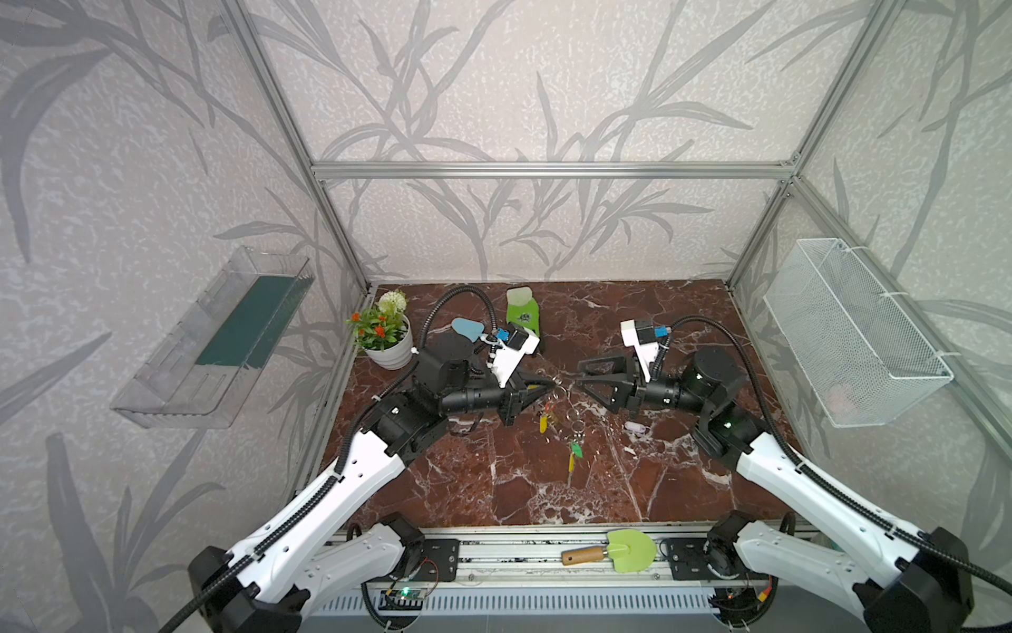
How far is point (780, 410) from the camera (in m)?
0.96
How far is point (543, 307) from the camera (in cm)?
117.2
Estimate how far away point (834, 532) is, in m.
0.45
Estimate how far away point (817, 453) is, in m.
0.92
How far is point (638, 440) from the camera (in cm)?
90.8
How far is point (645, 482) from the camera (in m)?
0.85
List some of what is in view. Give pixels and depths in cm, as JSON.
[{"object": "green toy shovel wooden handle", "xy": [632, 551], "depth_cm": 75.3}, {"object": "green lit circuit board", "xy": [397, 594], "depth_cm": 71.7}, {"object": "white wire mesh basket", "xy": [862, 358], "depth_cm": 64.6}]
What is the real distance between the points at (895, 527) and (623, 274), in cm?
91.9
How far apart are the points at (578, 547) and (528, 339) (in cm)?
48.6
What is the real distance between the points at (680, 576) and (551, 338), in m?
0.61
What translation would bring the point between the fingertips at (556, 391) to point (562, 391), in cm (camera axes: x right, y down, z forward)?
1.1, 0.2, 0.9
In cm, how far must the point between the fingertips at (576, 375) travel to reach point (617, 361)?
7.0
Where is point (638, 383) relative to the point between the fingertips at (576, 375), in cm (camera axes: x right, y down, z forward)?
8.7, 0.6, -4.2
